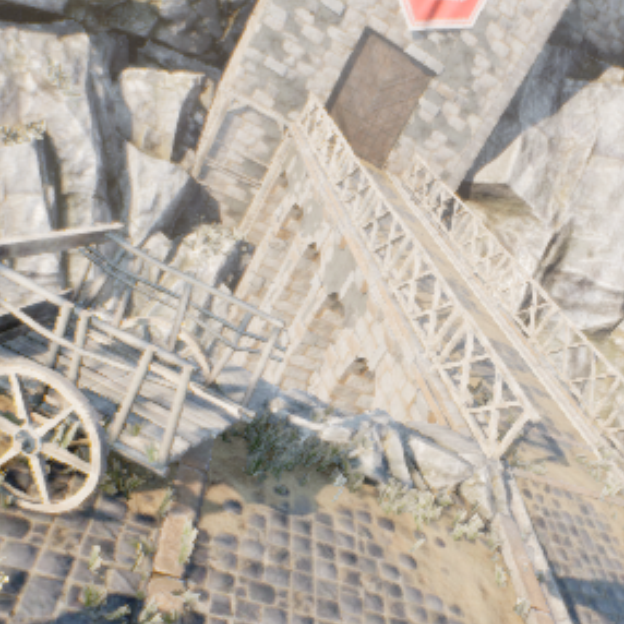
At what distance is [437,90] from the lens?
84.1ft

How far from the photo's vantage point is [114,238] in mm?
6972

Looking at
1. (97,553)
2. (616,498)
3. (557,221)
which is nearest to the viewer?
(97,553)

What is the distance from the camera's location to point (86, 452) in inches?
260

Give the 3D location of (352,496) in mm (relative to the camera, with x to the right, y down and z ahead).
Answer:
(498, 2142, 7980)

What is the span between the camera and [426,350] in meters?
12.3

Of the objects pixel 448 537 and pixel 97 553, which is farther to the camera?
pixel 448 537

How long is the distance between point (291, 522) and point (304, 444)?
1.34 meters

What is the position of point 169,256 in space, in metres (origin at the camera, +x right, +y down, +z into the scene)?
(-4.47, -1.73, 25.26)

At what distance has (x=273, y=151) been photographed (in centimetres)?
2599

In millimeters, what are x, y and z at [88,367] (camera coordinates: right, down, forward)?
(-1838, 518, 6571)

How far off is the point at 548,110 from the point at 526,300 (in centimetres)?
790

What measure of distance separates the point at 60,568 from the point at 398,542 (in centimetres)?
348

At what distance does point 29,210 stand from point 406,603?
62.9 feet

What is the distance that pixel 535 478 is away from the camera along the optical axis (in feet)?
34.0

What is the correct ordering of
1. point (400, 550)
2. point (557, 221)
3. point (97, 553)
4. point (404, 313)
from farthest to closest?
point (557, 221)
point (404, 313)
point (400, 550)
point (97, 553)

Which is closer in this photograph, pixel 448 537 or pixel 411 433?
pixel 448 537

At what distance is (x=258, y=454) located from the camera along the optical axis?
7.69m

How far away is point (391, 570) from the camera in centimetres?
712

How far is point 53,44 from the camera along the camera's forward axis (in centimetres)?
2353

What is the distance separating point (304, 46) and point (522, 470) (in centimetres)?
1825

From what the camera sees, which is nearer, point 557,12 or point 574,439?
point 574,439

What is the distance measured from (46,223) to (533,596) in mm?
19244
